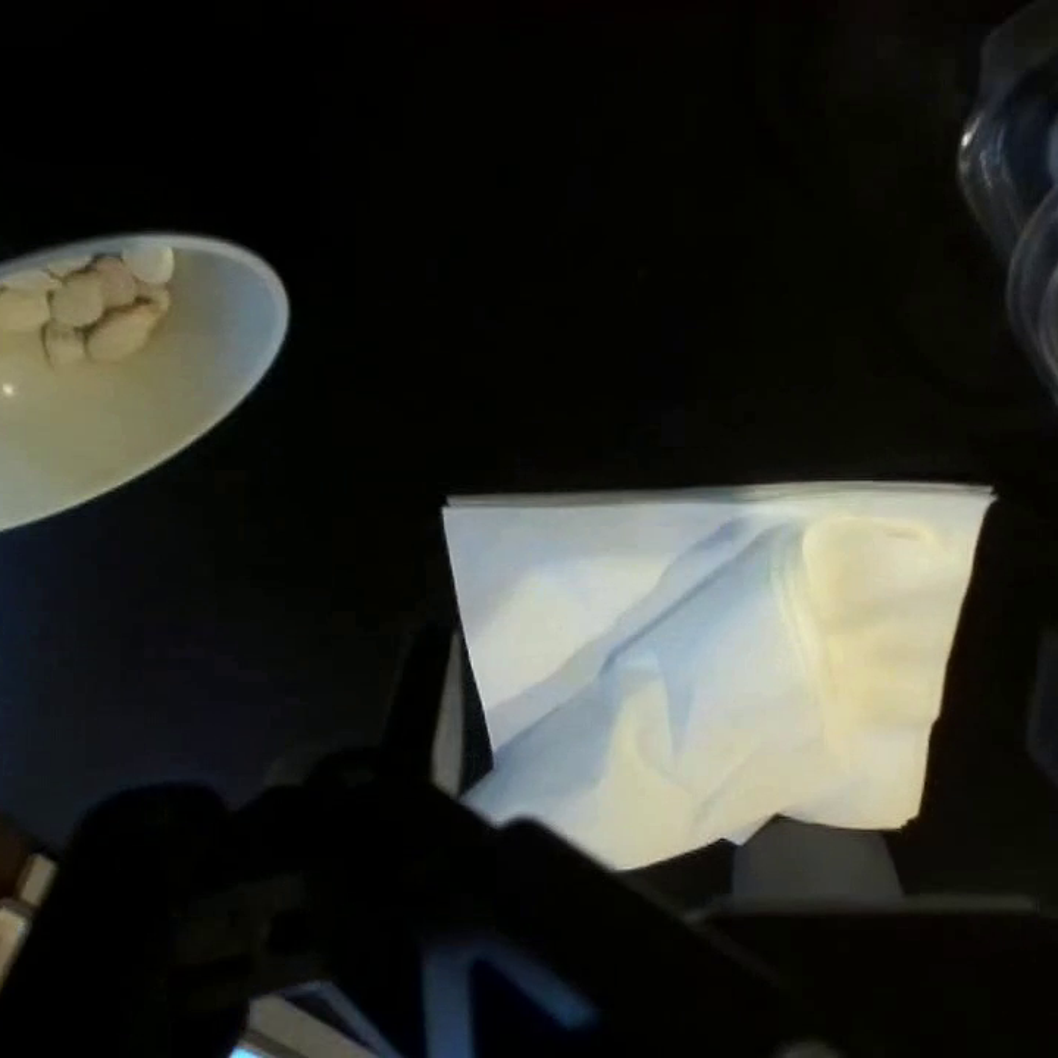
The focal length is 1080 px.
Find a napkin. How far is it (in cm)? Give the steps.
Position in the image: (710, 629)
Edge pixels: (477, 686), (946, 667)
Size in pixels = √((946 - 477)² + (686 - 667)²) = 469 px
Physical size ≈ 17.2 cm
Distance = focal length × physical size / size in pixels = 1080 × 17.2 / 469 = 39.6 cm
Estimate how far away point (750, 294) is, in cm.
29.2
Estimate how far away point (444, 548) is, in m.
0.363
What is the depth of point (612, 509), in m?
0.348
